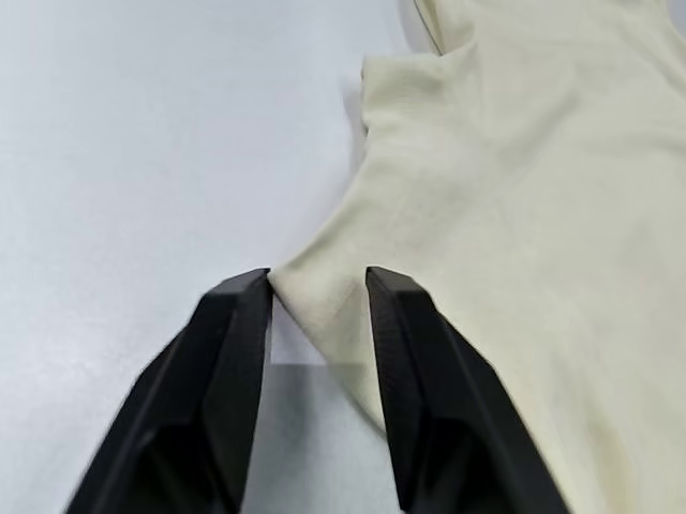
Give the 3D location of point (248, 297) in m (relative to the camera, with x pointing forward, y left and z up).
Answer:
(0.076, 0.023, -0.006)

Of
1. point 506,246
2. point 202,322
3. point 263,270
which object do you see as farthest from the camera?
point 506,246

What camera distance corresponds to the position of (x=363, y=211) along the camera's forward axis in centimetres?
11.7

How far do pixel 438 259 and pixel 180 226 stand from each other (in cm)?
9.2

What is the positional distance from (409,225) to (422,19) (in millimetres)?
163

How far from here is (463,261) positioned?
0.418 ft

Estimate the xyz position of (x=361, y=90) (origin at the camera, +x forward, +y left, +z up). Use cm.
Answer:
(16.0, -0.8, 8.9)

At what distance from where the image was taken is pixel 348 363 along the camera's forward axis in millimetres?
99

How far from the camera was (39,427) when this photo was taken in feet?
0.26

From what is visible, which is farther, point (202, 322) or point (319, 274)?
point (319, 274)

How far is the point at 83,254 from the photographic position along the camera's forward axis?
0.10 metres

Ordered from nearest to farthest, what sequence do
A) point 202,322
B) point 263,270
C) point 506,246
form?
point 202,322 → point 263,270 → point 506,246

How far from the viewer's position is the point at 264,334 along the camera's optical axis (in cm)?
8.7

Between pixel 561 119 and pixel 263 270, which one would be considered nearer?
pixel 263 270

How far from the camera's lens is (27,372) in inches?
3.25

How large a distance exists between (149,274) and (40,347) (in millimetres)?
32

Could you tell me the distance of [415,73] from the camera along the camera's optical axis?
150 millimetres

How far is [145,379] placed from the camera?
0.06 metres

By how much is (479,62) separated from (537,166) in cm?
6.7

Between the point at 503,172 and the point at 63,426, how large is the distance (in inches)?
7.23

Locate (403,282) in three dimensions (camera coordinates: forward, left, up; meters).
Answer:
(0.079, -0.014, -0.002)

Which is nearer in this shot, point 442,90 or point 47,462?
point 47,462

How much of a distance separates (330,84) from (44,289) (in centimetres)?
13.8
